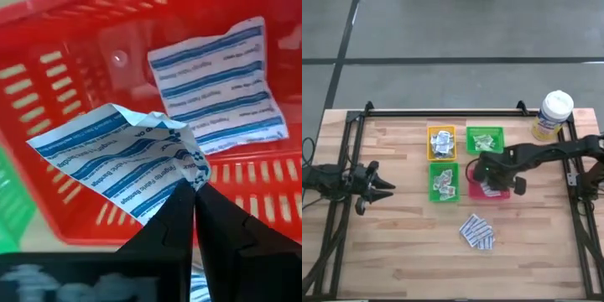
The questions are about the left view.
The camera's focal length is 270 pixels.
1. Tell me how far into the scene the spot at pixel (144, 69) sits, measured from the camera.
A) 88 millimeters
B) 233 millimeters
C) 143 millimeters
C) 143 millimeters
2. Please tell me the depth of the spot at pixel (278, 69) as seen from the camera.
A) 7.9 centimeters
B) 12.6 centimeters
B) 12.6 centimeters
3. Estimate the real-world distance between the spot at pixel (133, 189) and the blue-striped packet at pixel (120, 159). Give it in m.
0.014 meters
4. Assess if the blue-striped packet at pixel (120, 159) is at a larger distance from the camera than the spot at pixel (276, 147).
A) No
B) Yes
A) No
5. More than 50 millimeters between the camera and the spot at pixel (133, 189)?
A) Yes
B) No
A) Yes
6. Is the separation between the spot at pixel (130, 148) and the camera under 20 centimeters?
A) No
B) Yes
B) Yes
